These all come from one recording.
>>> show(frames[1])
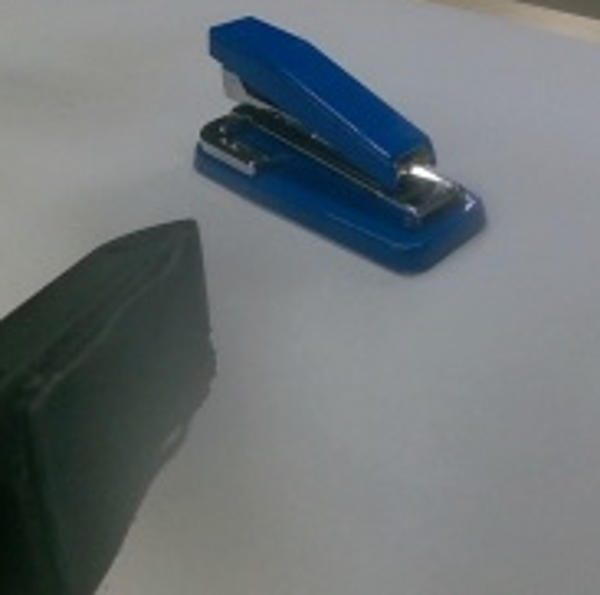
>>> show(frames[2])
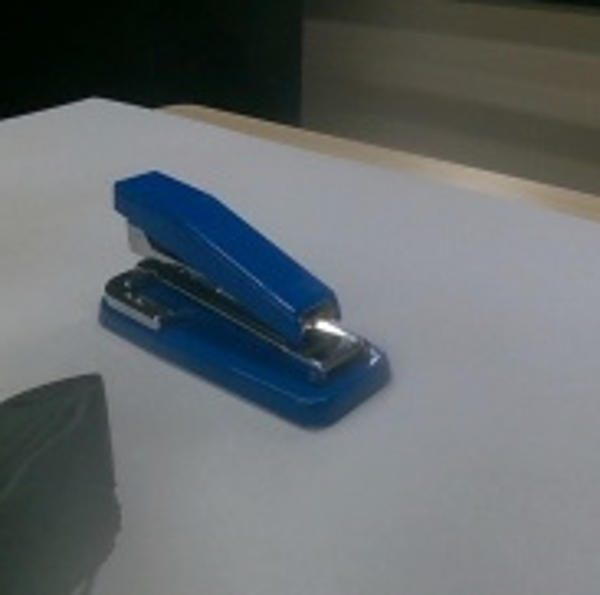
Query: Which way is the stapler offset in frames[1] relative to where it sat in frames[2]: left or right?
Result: right
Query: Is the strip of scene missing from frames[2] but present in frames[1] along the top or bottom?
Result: bottom
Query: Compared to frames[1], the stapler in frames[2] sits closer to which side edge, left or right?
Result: left
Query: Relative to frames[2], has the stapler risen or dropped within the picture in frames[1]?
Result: risen
